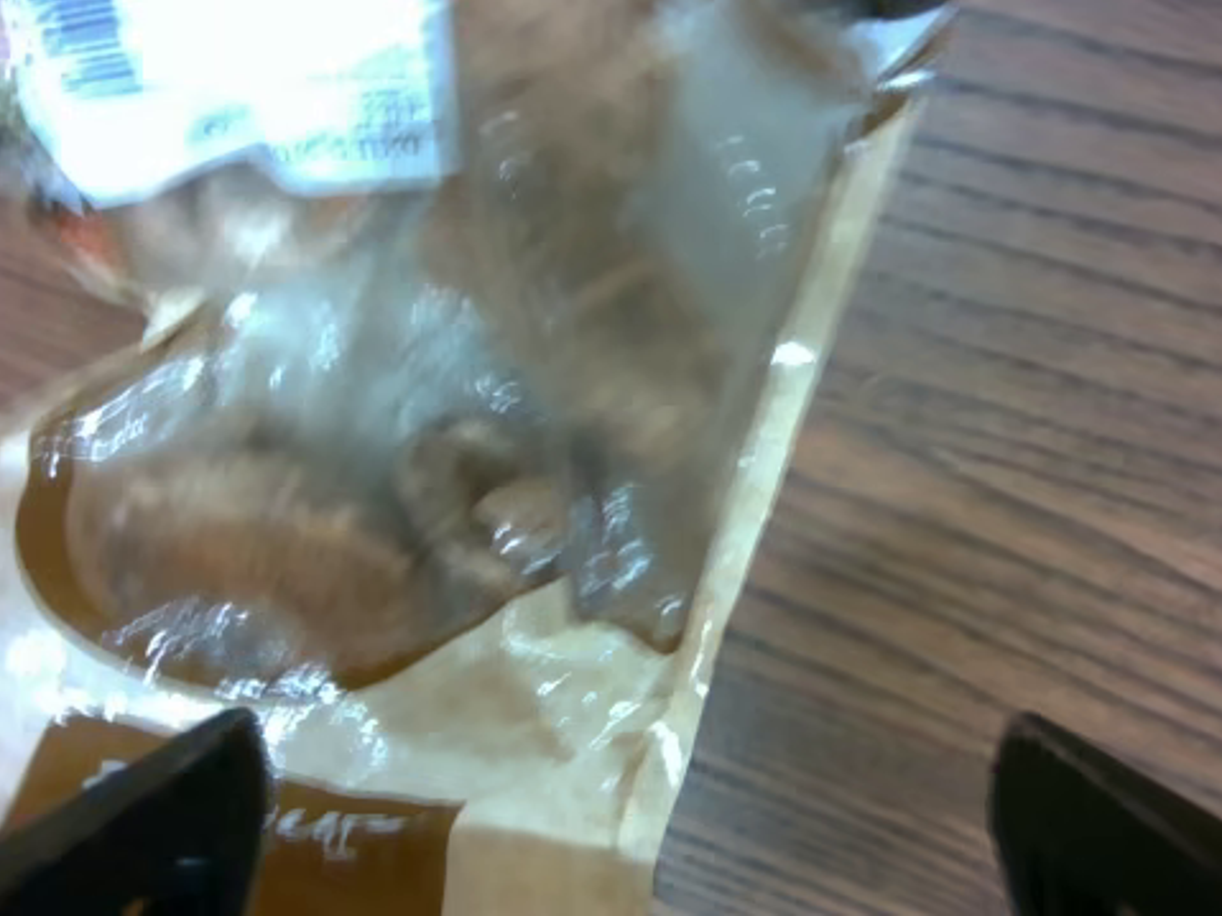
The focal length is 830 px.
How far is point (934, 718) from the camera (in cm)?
15.9
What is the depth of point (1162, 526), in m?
0.148
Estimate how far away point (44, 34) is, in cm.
13.1
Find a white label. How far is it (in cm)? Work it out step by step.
Pixel: (177, 85)
Endpoints: (21, 102), (452, 102)
Span in the image = 452 - 21 = 431 px
Actual span ≈ 7.2 cm
Depth = focal length · actual span / span in the image = 830 · 7.2 / 431 = 13.9 cm
